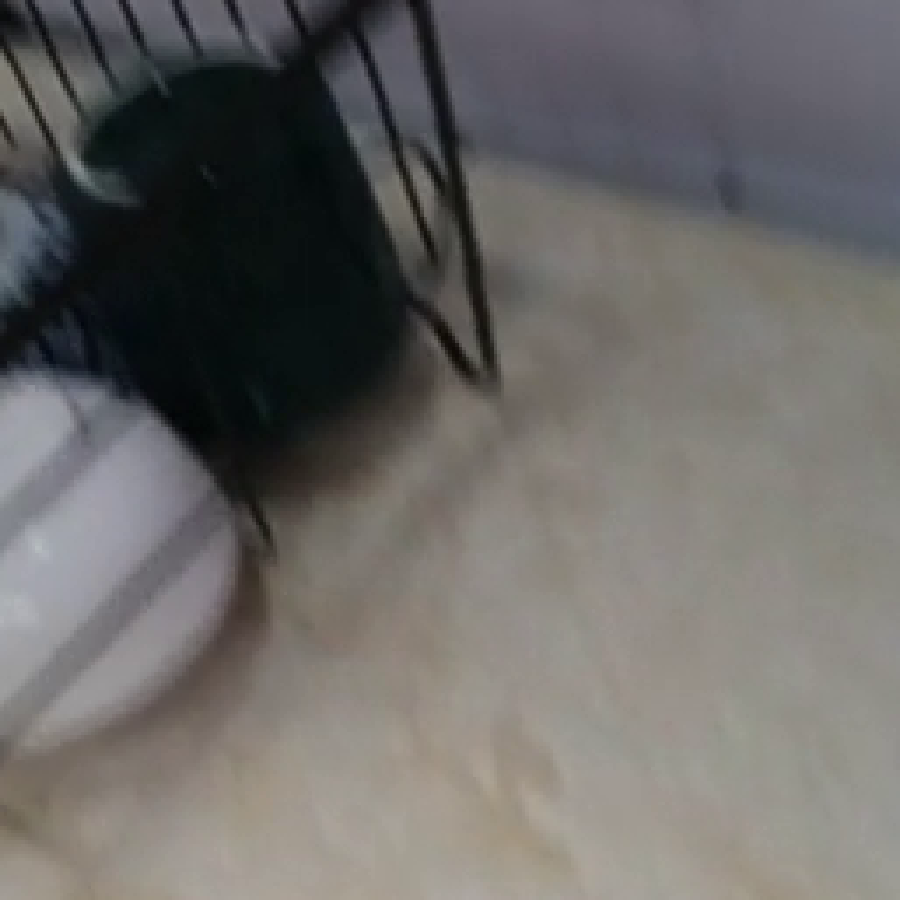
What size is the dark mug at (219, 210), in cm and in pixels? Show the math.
Actual size ≈ 11.3 cm
Opposite edges: (165, 66), (303, 433)
Size in pixels = √((303 − 165)² + (433 − 66)²) = 392 px
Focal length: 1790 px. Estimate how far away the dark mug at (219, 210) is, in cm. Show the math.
Distance = focal length × actual size / size in pixels = 1790 × 11.3 / 392 = 51.6 cm
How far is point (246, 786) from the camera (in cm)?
46.8
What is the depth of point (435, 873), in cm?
43.2
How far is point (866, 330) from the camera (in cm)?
50.5
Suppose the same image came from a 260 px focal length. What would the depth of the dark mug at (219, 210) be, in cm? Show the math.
Distance = focal length × actual size / size in pixels = 260 × 11.3 / 392 = 7.5 cm
